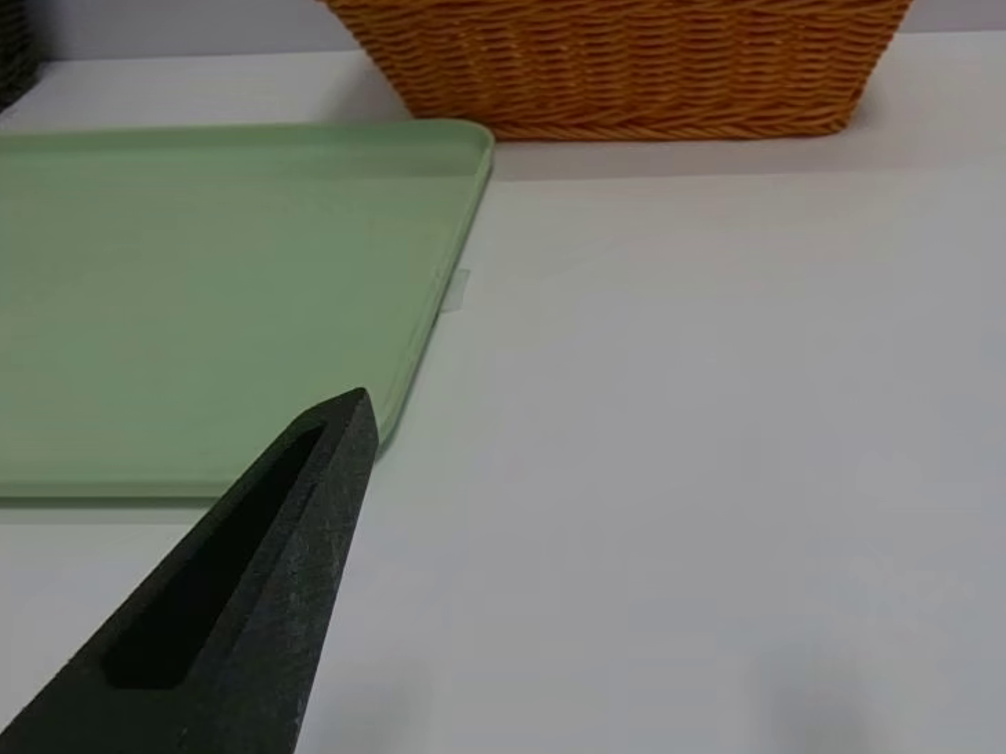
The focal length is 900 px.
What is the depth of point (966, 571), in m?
0.239
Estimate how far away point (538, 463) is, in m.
0.278
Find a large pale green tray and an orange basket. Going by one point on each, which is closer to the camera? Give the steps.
Large pale green tray: at (61, 309), depth ~ 35.4 cm
Orange basket: at (539, 44), depth ~ 40.9 cm
Depths: 35.4 < 40.9
Closer: large pale green tray
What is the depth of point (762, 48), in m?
0.407
